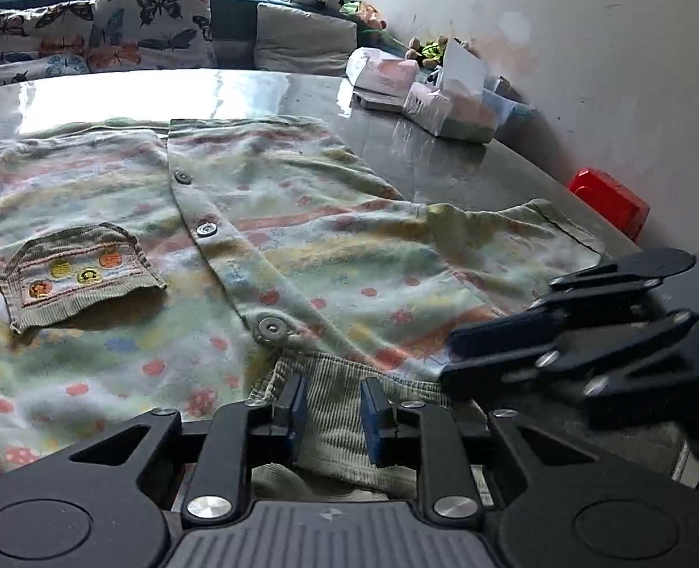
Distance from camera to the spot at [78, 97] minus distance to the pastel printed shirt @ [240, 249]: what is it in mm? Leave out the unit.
137

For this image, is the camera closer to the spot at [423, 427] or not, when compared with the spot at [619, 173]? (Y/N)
Y

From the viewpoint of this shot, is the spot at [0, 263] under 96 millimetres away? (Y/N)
N

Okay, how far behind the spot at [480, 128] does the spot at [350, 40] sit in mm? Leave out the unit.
1474

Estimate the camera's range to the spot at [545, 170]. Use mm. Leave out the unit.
1811

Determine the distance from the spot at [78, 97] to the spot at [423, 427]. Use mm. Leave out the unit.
480

